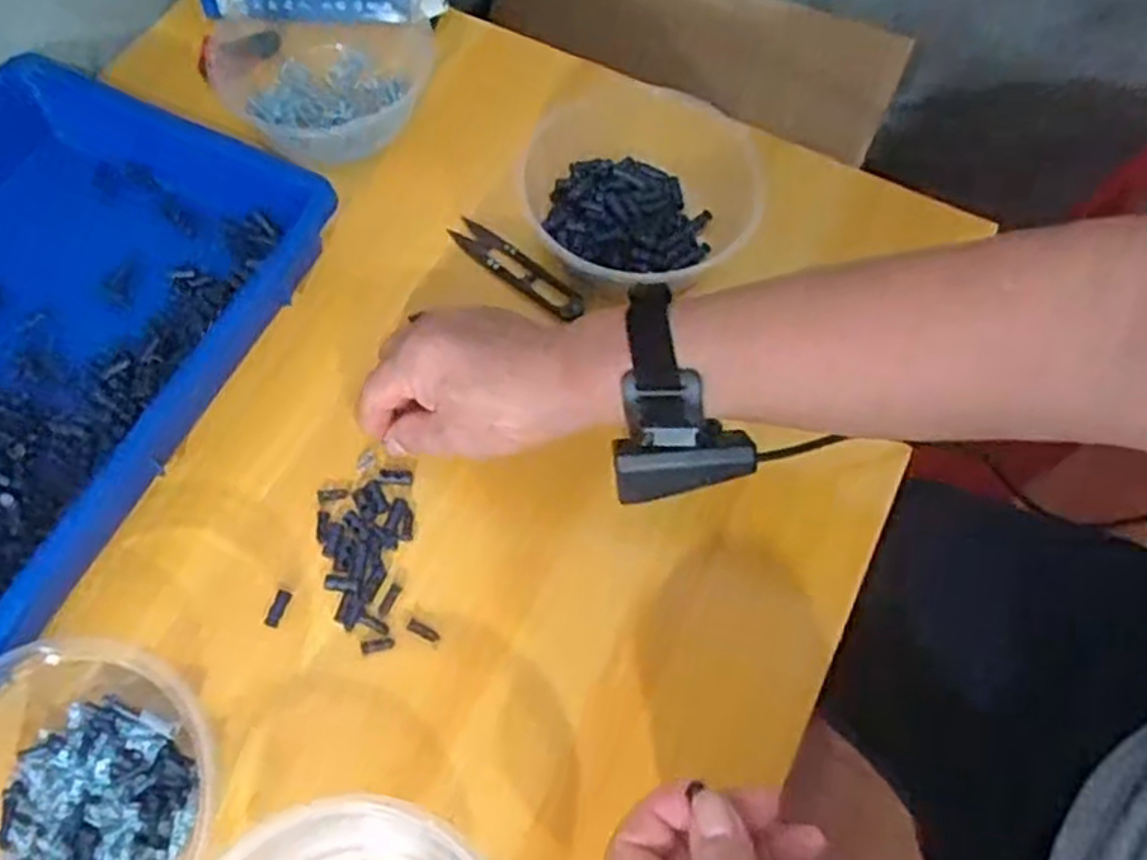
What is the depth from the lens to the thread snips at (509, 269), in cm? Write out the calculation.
Opposite edges: (452, 228), (580, 317)
Physical span across the view ≈ 9.6 cm
Span in pixels = √((580 - 452)² + (317 - 228)²) = 156 px
Focal length ≈ 920 px
Distance = focal length · physical span / span in pixels = 920 · 9.6 / 156 = 56.6 cm
